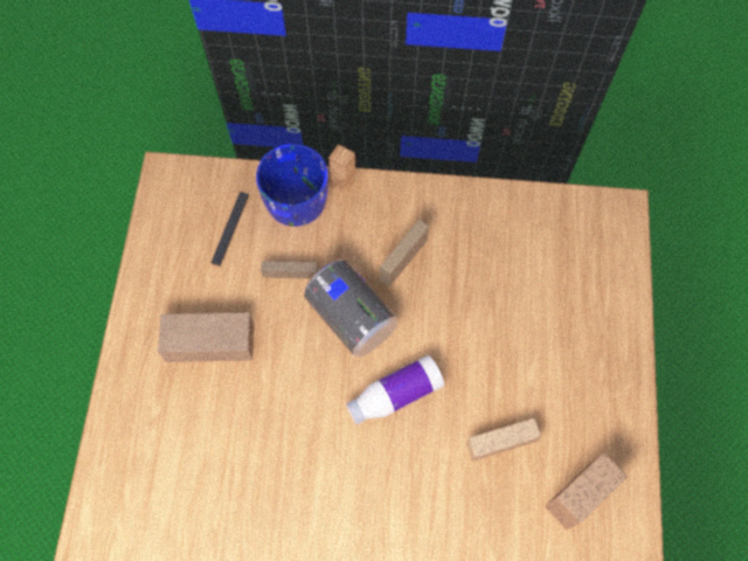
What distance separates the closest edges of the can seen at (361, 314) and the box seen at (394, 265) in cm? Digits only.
2.7
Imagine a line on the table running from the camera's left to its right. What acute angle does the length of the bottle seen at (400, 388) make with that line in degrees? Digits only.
28
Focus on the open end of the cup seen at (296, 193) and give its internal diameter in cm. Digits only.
8.9
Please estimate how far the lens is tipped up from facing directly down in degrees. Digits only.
22
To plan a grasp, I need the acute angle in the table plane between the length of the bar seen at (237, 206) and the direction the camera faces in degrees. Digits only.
17
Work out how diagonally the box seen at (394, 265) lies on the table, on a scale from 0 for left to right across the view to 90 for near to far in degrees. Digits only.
53
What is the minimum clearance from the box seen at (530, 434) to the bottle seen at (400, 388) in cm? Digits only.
7.3
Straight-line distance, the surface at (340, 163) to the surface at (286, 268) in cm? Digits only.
15.7
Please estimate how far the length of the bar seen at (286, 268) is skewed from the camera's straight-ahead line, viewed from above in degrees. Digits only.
88
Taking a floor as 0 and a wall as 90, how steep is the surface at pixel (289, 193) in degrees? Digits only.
0
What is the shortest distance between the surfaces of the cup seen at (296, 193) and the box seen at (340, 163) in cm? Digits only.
0.7
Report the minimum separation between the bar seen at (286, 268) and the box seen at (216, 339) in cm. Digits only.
6.7
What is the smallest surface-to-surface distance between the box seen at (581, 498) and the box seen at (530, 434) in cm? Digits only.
6.1
